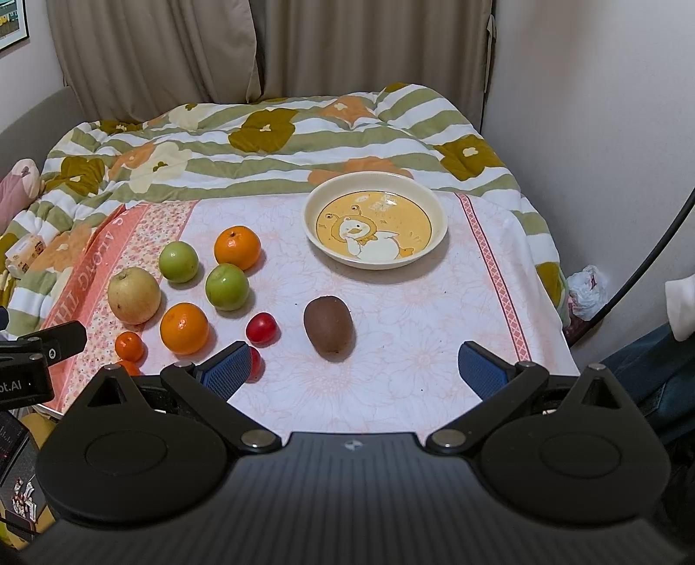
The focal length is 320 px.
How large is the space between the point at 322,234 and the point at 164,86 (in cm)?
142.6

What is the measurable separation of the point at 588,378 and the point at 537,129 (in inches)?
47.42

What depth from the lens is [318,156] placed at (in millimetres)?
933

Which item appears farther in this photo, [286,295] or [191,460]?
[286,295]

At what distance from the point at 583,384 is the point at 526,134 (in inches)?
50.16

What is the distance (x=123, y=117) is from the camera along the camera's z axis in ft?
4.16

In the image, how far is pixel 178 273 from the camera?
0.38 meters

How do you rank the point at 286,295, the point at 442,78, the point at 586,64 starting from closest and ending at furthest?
1. the point at 286,295
2. the point at 586,64
3. the point at 442,78

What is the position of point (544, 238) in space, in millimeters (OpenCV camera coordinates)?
(447, -72, 659)

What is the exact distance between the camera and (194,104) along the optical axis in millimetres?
1216

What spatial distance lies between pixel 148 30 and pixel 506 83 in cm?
161.5

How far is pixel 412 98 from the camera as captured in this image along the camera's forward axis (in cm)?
109.5

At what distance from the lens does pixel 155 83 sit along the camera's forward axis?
3.875 ft

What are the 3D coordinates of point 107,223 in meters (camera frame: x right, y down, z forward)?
(-0.452, -0.086, 0.466)

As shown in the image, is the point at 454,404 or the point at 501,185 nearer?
the point at 454,404

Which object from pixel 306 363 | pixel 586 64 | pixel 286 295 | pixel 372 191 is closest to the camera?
pixel 306 363

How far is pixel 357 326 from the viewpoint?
35.8 centimetres

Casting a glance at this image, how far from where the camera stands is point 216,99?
1246 mm

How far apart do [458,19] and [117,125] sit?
1.70 m

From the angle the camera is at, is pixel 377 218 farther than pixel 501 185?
No

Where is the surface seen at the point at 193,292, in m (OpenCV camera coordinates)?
(-0.209, 0.030, 0.388)

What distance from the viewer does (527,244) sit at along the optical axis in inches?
15.51

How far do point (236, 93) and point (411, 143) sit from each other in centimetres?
83.5
